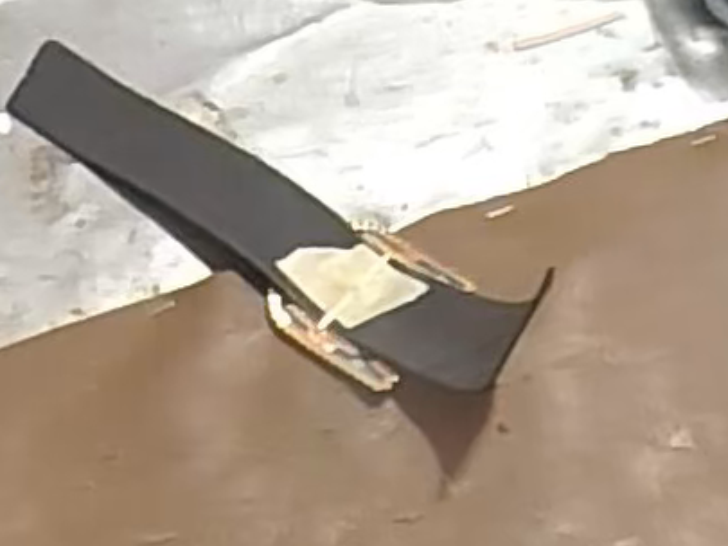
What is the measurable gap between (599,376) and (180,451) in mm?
119

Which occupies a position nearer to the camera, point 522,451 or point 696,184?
point 522,451

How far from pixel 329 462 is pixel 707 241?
0.139 m

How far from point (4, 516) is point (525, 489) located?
136mm

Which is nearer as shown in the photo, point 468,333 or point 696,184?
point 468,333

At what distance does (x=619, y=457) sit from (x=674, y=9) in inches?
7.27

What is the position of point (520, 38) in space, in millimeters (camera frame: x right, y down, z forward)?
(57, -86, 422)

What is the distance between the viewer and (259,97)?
40.4cm

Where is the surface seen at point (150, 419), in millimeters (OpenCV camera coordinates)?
(-58, 40, 334)

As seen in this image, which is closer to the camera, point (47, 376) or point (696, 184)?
point (47, 376)

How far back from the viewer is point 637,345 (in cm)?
34.6

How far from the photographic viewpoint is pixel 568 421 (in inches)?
13.14

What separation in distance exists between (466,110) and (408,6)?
55mm

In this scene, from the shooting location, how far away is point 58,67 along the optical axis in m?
0.408

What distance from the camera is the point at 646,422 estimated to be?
0.335 m

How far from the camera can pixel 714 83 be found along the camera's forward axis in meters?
0.408

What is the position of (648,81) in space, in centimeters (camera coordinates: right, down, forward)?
(10.0, -6.7, 40.5)

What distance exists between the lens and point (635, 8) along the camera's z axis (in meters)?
0.429

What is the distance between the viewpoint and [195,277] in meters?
0.360

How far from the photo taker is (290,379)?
341 millimetres

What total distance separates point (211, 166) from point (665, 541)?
0.177 meters
